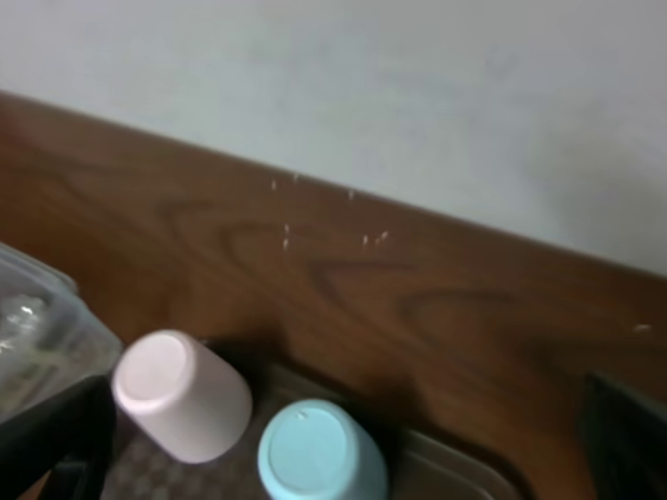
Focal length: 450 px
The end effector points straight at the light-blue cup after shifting 1 cm to the left and 13 cm down.
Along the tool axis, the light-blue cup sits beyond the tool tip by 10 cm.
